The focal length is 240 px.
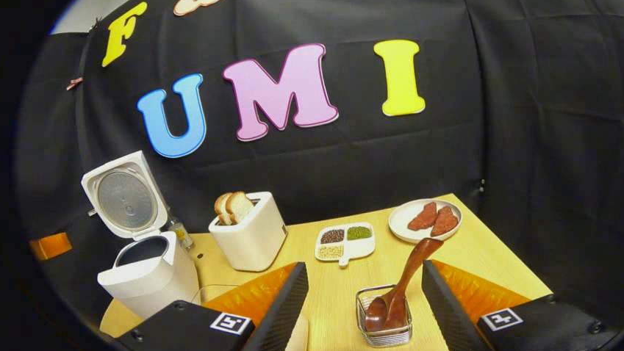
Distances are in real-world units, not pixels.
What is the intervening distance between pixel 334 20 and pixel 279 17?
197mm

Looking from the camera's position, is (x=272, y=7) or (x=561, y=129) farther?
(x=272, y=7)

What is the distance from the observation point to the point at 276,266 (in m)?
0.571

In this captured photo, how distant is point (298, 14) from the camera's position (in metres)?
0.643

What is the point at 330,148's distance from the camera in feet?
2.601

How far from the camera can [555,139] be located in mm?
437

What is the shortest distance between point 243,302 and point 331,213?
2.564 ft

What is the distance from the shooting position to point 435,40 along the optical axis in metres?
0.657

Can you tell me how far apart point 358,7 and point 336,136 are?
0.556m

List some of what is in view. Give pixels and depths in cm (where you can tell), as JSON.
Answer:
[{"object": "chopstick holder", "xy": [389, 340]}, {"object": "wooden spoon", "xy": [406, 279], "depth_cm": 25.6}]

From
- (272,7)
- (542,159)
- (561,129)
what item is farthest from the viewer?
(272,7)

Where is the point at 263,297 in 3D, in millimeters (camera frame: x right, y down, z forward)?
(-28, 70, 105)

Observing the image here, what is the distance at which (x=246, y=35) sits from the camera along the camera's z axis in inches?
26.00

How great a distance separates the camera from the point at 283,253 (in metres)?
0.625

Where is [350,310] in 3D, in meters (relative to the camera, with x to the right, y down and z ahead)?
(0.056, 0.291, 0.372)

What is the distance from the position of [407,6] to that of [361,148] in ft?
2.189

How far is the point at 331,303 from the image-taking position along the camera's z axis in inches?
15.96
